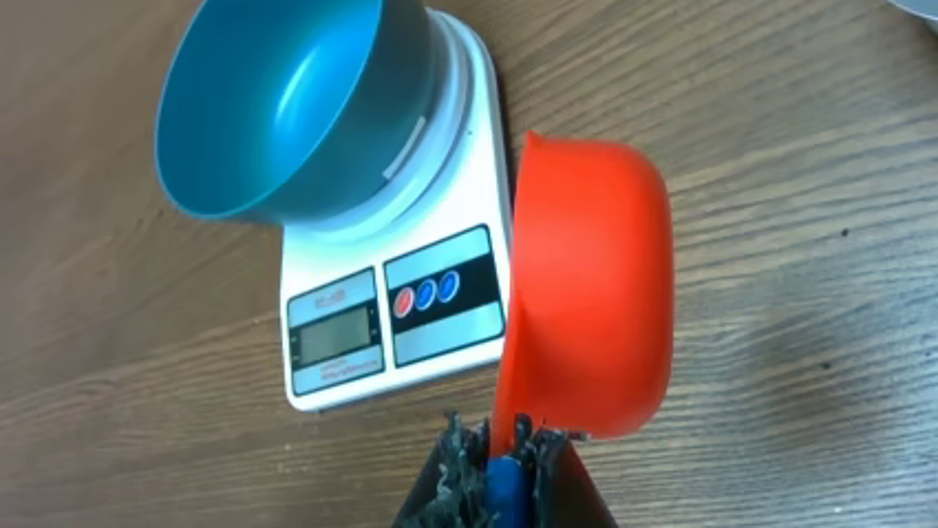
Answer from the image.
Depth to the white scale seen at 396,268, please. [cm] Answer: 37.0 centimeters.
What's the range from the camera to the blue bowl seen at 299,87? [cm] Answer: 42.9 centimeters.
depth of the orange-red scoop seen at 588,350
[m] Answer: 0.122 meters.
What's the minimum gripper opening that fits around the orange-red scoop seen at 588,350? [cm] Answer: 2.8 centimeters.
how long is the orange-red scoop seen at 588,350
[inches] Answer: 2.1 inches.
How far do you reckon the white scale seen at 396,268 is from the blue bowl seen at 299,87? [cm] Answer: 13.7 centimeters.
